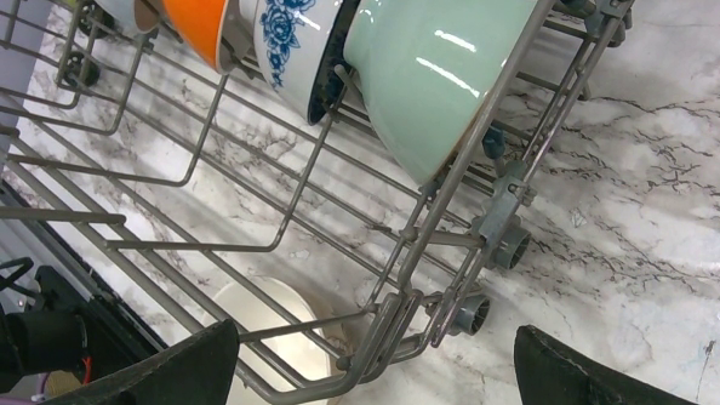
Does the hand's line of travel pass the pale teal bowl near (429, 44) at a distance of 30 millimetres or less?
Nope
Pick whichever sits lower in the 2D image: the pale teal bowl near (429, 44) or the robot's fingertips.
The robot's fingertips
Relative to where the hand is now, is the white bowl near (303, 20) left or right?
Left
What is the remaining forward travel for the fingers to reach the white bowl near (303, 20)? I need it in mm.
Approx. 145 millimetres
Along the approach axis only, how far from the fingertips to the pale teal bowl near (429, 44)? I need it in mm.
Approx. 106 millimetres
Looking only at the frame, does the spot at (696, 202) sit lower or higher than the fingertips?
Higher
